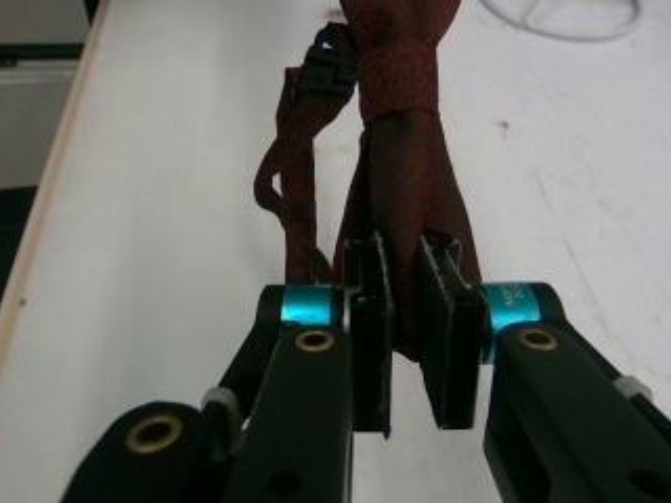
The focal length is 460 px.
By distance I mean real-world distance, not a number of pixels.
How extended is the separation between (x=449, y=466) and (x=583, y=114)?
0.239 metres

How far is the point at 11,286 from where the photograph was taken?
212mm

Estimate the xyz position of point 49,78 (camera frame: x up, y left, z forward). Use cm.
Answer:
(56.9, 94.0, 151.8)

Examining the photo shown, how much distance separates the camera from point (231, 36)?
0.325m

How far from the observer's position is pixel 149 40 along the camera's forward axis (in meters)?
0.321

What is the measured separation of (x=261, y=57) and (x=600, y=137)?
0.227 meters

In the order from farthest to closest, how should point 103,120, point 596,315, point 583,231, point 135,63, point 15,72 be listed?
point 15,72 > point 135,63 > point 103,120 > point 583,231 > point 596,315

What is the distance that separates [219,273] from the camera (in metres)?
0.216

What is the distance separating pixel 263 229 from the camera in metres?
0.231

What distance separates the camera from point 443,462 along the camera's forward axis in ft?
0.563

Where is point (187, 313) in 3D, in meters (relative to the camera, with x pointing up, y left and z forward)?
(-0.028, 0.065, 0.205)

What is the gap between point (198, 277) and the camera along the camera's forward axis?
0.215 metres

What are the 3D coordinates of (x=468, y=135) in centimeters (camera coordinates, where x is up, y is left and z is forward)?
(7.1, -8.1, 27.4)

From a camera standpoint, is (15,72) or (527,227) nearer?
(527,227)

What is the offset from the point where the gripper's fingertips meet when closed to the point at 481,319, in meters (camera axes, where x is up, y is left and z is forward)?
(-0.004, -0.011, -0.041)

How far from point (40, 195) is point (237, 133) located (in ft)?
0.356

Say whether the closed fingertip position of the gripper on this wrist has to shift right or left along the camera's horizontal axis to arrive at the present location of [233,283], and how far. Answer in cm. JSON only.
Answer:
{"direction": "left", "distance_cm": 5.9}

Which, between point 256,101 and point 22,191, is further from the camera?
point 22,191

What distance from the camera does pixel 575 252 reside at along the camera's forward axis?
22.7cm

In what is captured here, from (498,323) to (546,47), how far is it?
0.332 meters

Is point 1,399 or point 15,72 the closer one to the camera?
point 1,399

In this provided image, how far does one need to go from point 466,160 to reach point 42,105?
5.217 ft

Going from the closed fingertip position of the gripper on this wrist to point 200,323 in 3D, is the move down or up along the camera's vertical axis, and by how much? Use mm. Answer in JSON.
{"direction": "down", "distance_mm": 25}

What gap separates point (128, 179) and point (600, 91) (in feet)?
1.002

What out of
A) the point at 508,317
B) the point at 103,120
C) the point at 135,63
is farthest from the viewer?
the point at 135,63

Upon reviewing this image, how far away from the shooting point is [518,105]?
29.2cm

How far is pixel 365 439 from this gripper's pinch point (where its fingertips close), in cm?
9.2
